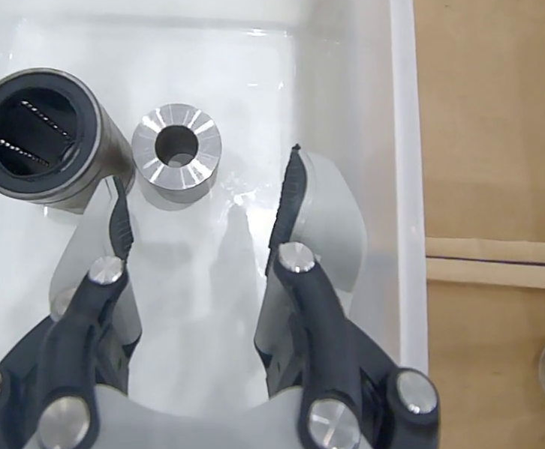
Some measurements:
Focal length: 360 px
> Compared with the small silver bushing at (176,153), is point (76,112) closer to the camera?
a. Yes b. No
a.
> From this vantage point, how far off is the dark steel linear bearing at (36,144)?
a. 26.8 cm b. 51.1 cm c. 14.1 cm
c.
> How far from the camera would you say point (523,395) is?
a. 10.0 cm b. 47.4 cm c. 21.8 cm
c.
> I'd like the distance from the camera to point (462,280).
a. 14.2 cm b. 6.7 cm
a.
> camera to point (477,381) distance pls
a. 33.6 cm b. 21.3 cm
b.
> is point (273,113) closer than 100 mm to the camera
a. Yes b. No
b.
